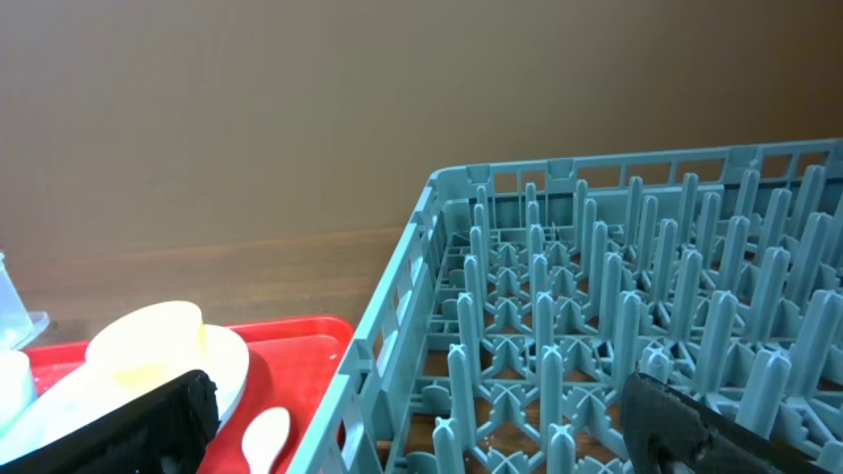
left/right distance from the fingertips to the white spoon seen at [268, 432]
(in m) 0.113 to the left
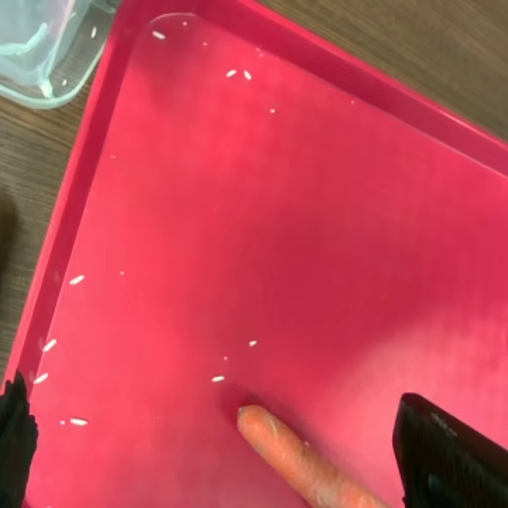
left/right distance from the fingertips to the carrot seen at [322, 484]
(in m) 0.057 to the right
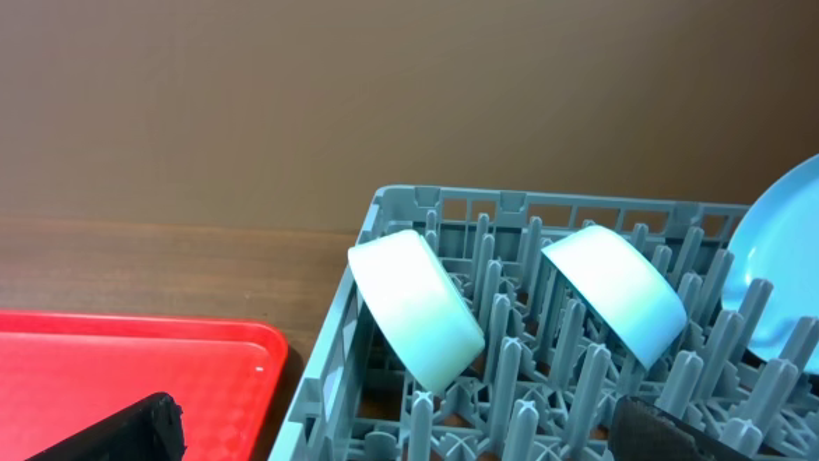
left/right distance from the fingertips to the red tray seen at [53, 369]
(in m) 0.282 to the left
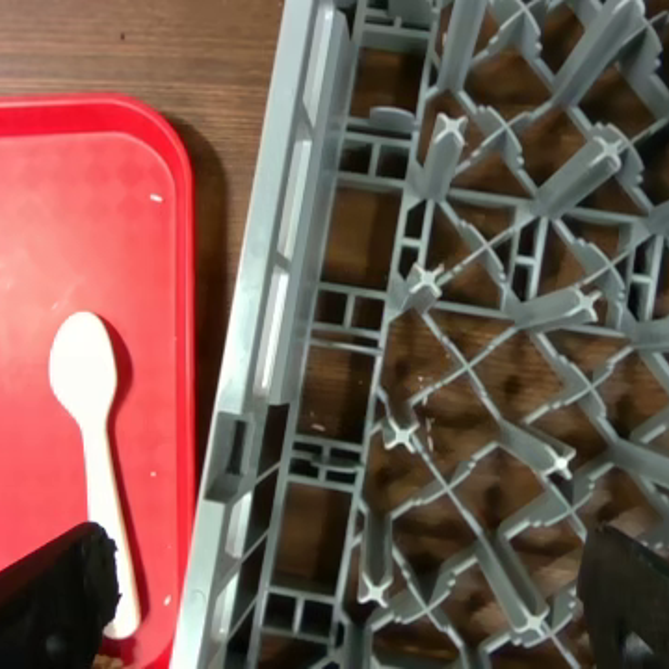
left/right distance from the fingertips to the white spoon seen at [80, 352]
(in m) 0.132 to the left
